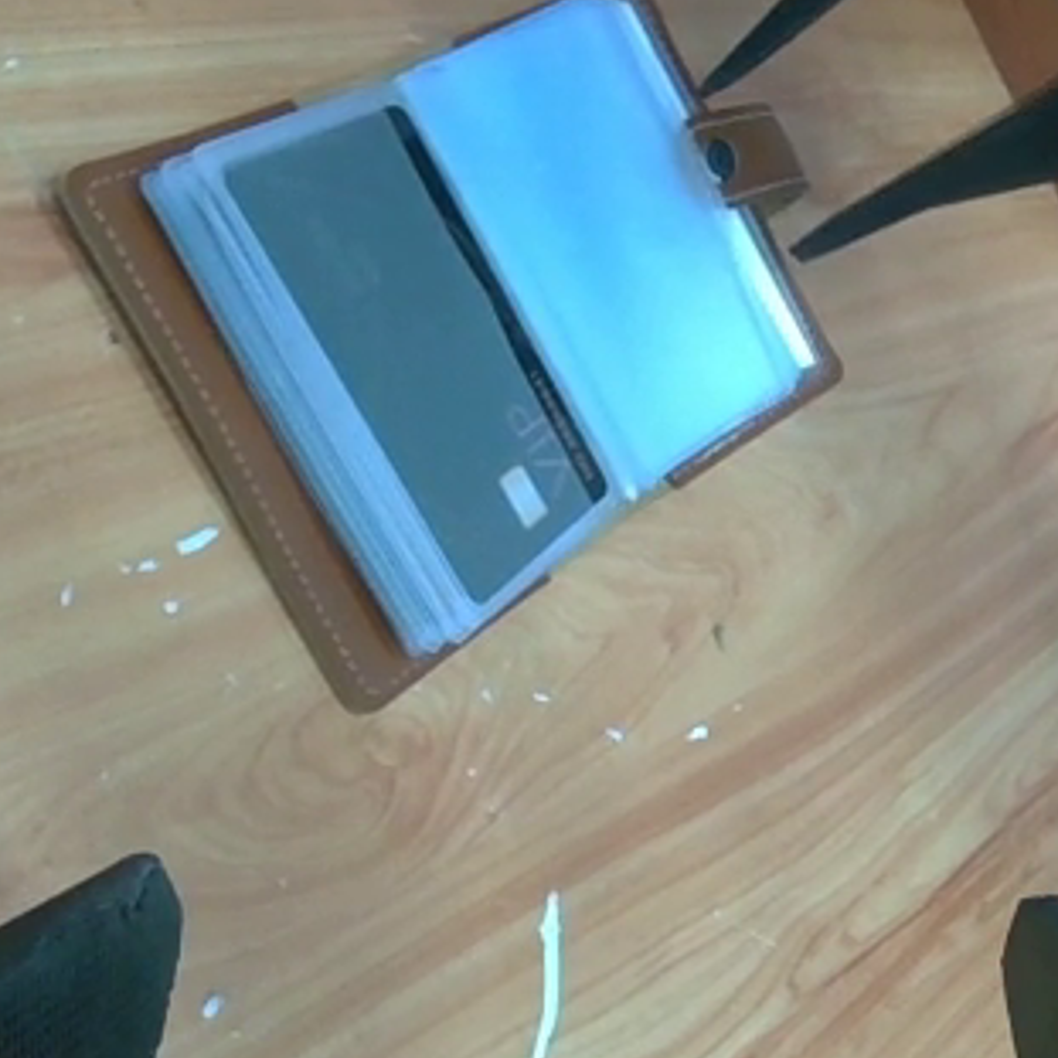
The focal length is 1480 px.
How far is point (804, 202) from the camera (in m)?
0.40
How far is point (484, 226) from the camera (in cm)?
29.3
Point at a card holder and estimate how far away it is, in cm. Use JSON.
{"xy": [375, 671], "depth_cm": 26.8}
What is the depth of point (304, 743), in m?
0.26
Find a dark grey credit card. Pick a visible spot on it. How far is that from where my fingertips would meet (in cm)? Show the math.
Where the fingertips would meet: at (590, 913), depth ~ 14.9 cm
Dark grey credit card: at (345, 202), depth ~ 26.5 cm
Ahead = object depth - fingertip depth = 26.5 - 14.9 = 11.6 cm
Right of the fingertips ~ -4.5 cm
Down from the fingertips ~ -11.4 cm
Total distance = sqrt(ahead**2 + right**2 + down**2) = sqrt(11.6**2 + (-4.5)**2 + (-11.4)**2) = 16.9 cm
